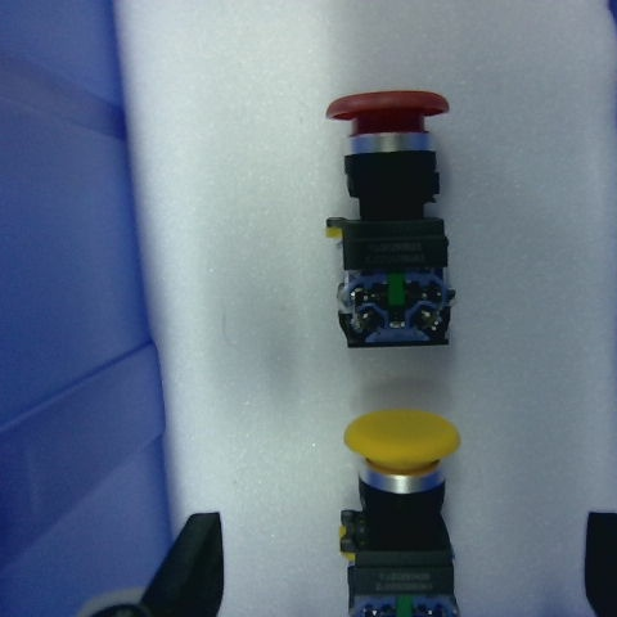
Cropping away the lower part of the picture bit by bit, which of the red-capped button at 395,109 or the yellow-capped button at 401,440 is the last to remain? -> The red-capped button.
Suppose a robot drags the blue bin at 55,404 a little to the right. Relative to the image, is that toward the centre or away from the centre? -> Toward the centre.
